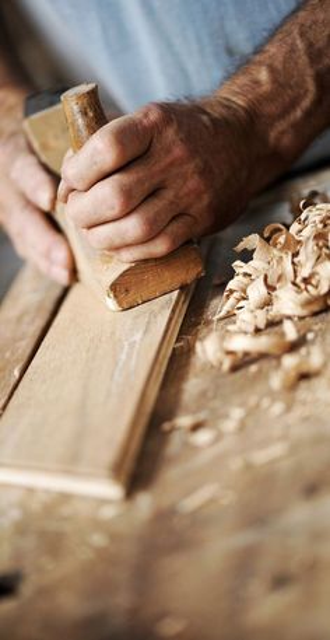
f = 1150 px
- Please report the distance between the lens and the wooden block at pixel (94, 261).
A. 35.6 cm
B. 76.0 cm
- B.
